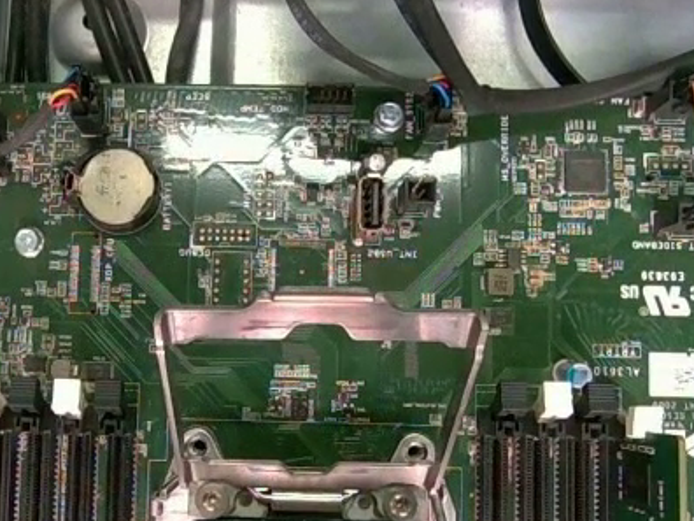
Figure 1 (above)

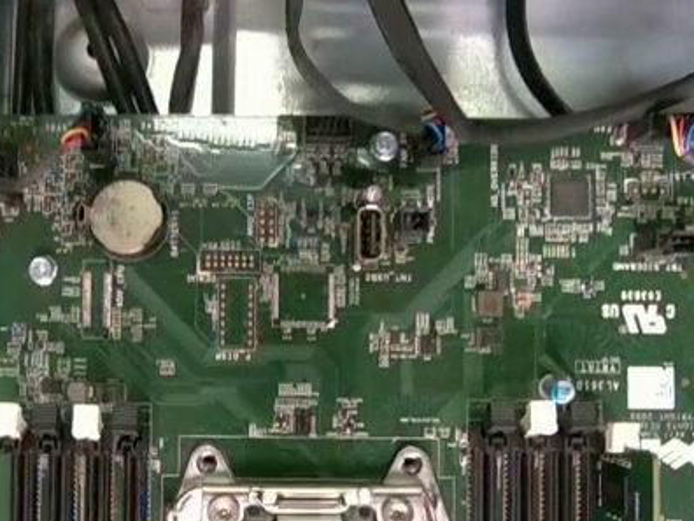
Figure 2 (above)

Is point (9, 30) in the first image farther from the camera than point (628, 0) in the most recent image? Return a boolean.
False

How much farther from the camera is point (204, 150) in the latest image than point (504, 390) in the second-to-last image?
2.7 centimetres

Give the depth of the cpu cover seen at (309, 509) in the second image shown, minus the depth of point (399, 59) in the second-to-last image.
-3.4 centimetres

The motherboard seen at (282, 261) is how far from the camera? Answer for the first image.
18.2 centimetres

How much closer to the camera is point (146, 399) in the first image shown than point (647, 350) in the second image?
2.9 centimetres

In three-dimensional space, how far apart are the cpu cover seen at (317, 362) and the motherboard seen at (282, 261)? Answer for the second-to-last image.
2.8 centimetres

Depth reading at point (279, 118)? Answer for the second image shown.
19.8 centimetres

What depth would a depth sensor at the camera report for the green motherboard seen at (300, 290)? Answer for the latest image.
19.2 centimetres

